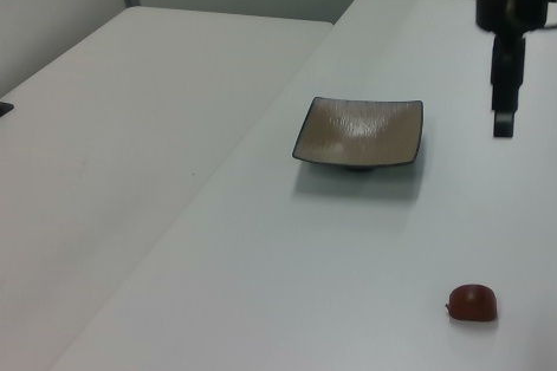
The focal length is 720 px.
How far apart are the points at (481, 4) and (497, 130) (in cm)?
13.8
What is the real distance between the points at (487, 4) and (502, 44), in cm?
4.5
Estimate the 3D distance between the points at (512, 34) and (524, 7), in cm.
3.0
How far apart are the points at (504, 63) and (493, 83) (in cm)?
2.4
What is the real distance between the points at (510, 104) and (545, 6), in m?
0.11
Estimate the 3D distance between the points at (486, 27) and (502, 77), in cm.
5.6
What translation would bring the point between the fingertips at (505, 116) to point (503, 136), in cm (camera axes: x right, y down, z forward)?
-1.3, 2.6, -4.0
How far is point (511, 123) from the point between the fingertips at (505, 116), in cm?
5.3
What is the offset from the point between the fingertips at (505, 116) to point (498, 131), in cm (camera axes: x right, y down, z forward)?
-2.0, 2.2, -4.9
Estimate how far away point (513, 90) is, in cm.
74.9
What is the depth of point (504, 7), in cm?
73.9
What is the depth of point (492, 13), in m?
0.75
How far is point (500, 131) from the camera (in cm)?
79.7
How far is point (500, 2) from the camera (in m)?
0.74
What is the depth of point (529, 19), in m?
0.74
